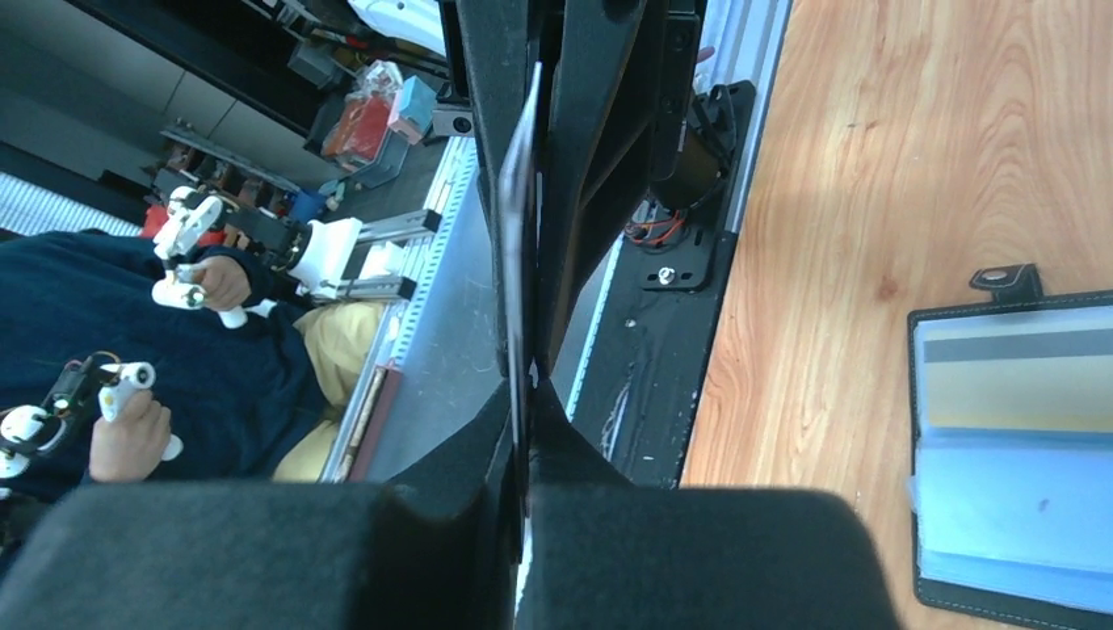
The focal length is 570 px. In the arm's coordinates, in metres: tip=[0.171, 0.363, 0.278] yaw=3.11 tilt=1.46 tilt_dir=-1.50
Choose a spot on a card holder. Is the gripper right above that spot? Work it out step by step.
Card holder: pixel (1013, 285)
Going straight down, the gripper lands at: (856, 529)
Gap right in the picture ≈ 0.112 m
Gap up in the picture ≈ 0.094 m
Picture right, in the arm's axes = (cos(yaw), sin(yaw)) = (cos(3.11), sin(3.11)) = (-1.000, 0.032)
Picture up, in the arm's axes = (-sin(yaw), cos(yaw)) = (-0.032, -1.000)
Move = gap right × picture right + gap up × picture up = 0.112 × (-1.000, 0.032) + 0.094 × (-0.032, -1.000) = (-0.115, -0.090) m
New position = tip + move = (0.171, 0.363) + (-0.115, -0.090) = (0.056, 0.273) m
Length of the move = √((-0.115)² + (-0.090)²) = 0.146 m
Lined up (within 0.02 m)? 0.146 ≥ 0.02, so no
